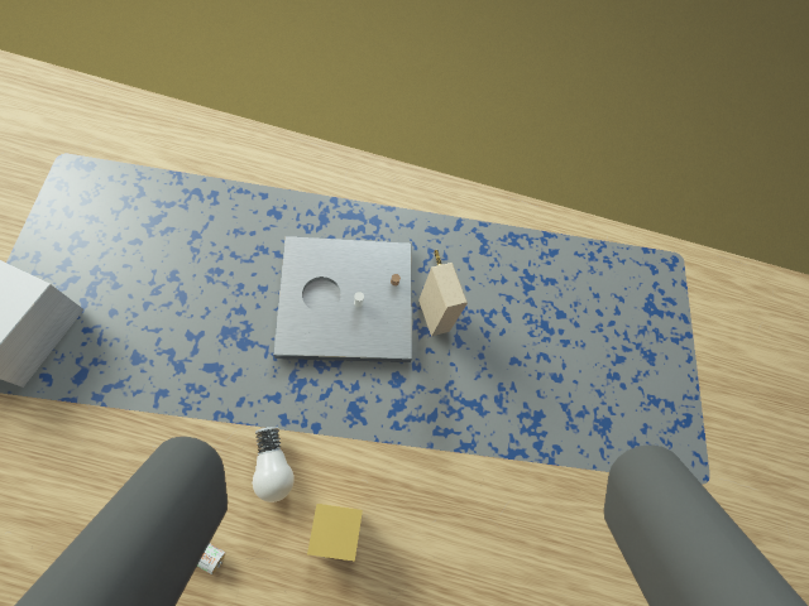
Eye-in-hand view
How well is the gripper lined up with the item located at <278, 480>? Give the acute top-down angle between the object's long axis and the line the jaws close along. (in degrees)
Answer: 76 deg
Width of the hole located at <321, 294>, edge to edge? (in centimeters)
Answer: 3.1 cm
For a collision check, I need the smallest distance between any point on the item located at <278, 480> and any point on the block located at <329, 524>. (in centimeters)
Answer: 2.1 cm
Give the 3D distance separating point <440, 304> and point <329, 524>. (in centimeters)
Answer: 16.1 cm
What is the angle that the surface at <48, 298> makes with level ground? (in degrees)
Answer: 89 deg
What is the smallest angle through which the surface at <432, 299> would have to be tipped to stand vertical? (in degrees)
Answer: 0 deg
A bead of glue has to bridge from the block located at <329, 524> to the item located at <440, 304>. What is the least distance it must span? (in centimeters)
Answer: 14.0 cm
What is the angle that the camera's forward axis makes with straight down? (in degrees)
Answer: 23 deg
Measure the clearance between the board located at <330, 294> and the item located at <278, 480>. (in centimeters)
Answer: 5.3 cm
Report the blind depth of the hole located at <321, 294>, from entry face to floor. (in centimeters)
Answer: 0.6 cm
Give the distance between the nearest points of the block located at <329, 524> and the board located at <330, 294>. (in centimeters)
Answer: 10.3 cm
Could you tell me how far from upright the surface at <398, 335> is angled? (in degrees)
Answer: 90 deg
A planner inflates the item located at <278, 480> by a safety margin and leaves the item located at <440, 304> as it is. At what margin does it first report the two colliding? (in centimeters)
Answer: 13.5 cm
